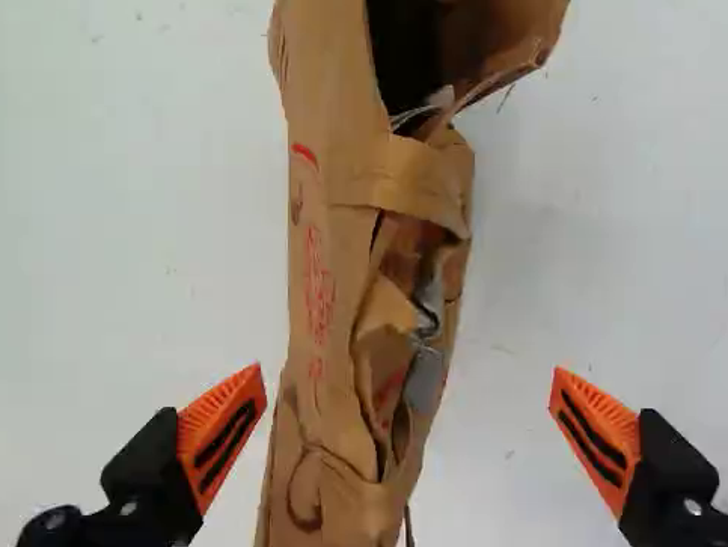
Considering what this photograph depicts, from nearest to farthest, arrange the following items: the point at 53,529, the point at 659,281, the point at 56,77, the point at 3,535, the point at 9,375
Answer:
the point at 53,529 < the point at 659,281 < the point at 56,77 < the point at 9,375 < the point at 3,535

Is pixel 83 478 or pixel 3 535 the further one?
pixel 3 535

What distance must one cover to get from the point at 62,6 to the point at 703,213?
73.5 centimetres

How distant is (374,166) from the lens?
0.10 metres

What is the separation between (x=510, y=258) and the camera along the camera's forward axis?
0.39 metres

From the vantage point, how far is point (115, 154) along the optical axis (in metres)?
0.47

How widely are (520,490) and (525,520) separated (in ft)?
0.16

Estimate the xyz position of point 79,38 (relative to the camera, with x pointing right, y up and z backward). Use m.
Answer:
(-0.315, 0.261, -0.451)

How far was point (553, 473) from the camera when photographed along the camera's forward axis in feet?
1.39

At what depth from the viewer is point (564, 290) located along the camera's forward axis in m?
0.38

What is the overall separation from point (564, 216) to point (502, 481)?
13.58 inches

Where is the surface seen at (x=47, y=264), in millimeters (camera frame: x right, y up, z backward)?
(-408, 10, -514)

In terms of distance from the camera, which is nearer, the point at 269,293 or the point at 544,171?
the point at 544,171

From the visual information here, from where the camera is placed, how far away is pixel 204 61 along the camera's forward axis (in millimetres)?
426

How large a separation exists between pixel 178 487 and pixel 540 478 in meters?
0.47

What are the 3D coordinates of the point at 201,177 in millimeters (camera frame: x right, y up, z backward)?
(-185, 109, -450)

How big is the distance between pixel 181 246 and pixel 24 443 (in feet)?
1.43

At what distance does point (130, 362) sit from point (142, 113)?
31.5 cm

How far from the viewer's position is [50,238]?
50.6 cm

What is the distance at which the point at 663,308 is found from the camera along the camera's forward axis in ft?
1.20

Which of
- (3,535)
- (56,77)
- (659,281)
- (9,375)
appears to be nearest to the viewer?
(659,281)

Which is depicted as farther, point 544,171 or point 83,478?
point 83,478

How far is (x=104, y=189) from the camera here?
0.48 meters
